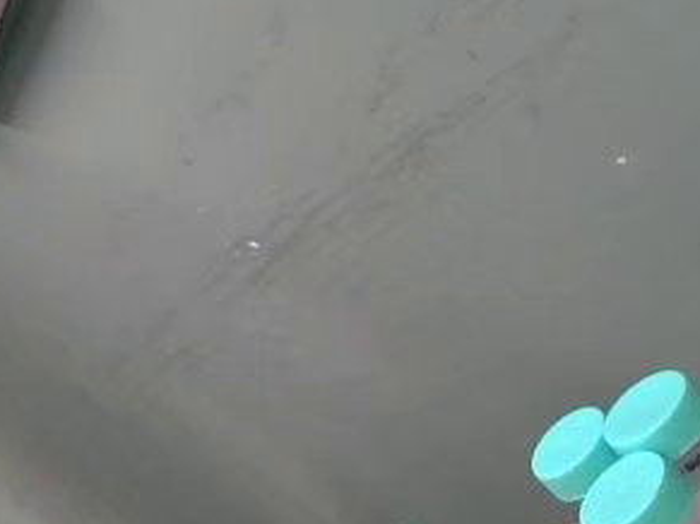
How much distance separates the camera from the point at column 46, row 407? 131.6 cm
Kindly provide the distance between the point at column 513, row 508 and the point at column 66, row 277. 56.0 cm
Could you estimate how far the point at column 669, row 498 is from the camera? 30.2 cm
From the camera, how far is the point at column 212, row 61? 78.6 cm
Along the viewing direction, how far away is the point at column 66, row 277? 108.3 cm
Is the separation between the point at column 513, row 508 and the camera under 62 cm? no
